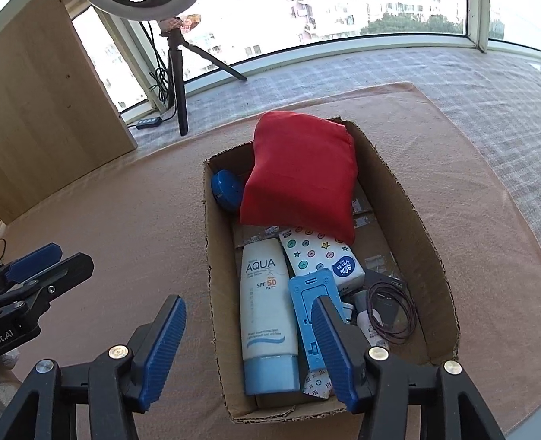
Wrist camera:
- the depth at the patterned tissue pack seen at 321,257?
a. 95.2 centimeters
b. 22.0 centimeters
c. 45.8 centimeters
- b
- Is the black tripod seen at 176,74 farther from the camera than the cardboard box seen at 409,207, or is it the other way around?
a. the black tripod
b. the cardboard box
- a
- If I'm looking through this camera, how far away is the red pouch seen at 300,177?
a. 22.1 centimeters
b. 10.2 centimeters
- a
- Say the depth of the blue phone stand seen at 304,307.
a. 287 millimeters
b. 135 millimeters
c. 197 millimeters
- c
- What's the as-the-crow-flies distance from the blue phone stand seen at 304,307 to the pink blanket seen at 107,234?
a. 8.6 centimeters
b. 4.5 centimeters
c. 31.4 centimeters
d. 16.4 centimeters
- c
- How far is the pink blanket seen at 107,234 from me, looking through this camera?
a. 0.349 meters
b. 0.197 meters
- a
